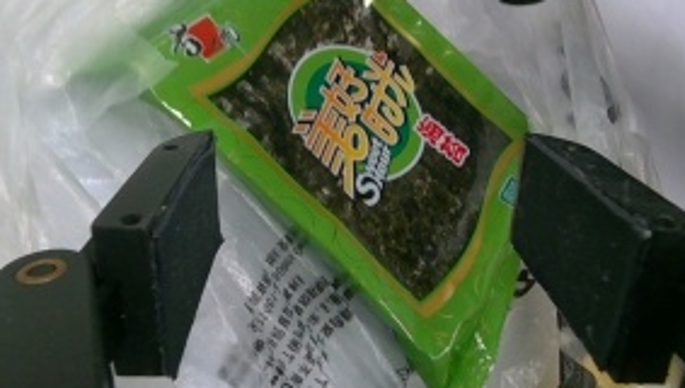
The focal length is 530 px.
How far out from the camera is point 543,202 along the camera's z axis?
9.7 cm

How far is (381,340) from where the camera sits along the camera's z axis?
15.4 centimetres

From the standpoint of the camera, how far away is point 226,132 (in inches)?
5.77

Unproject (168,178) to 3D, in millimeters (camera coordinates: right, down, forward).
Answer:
(-27, -2, 80)

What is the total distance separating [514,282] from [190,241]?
126 mm

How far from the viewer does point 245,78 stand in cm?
15.6

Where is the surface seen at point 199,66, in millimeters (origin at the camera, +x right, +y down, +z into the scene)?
(-42, -37, 149)

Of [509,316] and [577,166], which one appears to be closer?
[577,166]

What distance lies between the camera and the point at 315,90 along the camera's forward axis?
6.62 inches

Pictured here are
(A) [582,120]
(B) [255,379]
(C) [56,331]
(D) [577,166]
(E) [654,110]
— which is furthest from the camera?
(E) [654,110]

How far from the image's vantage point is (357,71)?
179mm

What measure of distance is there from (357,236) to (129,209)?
90 millimetres

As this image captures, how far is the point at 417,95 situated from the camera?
188 mm

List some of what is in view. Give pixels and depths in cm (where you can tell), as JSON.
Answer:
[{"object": "green seaweed snack packet", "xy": [347, 127], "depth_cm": 16.9}, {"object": "crumpled clear plastic bag", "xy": [20, 54]}]

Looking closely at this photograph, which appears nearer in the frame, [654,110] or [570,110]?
[570,110]

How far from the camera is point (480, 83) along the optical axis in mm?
204

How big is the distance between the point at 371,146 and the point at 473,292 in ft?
0.18
